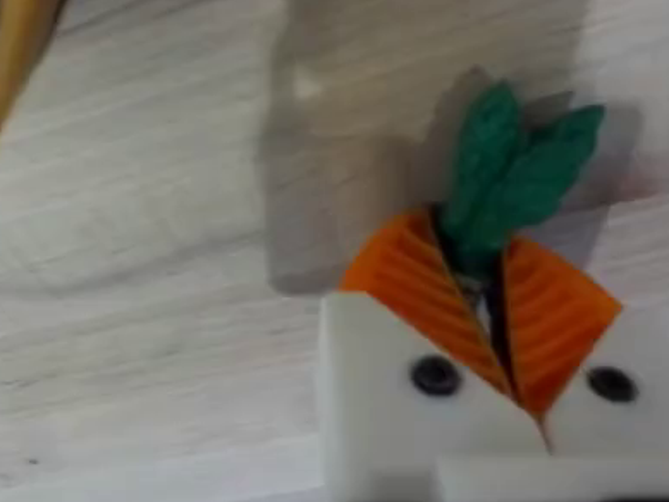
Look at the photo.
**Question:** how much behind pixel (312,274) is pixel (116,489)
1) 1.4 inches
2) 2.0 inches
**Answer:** 2) 2.0 inches

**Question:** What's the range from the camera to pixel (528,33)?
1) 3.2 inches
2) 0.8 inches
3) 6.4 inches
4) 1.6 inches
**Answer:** 3) 6.4 inches

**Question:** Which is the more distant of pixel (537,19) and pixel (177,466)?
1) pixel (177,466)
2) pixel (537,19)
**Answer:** 1) pixel (177,466)

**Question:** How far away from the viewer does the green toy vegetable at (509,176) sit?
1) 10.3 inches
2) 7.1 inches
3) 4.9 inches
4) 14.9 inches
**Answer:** 2) 7.1 inches

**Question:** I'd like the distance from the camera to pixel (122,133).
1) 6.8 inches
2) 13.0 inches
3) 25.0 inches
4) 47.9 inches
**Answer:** 1) 6.8 inches

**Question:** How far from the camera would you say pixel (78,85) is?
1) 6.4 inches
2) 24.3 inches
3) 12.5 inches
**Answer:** 1) 6.4 inches

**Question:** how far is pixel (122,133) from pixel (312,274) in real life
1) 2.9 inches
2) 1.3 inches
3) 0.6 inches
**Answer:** 1) 2.9 inches

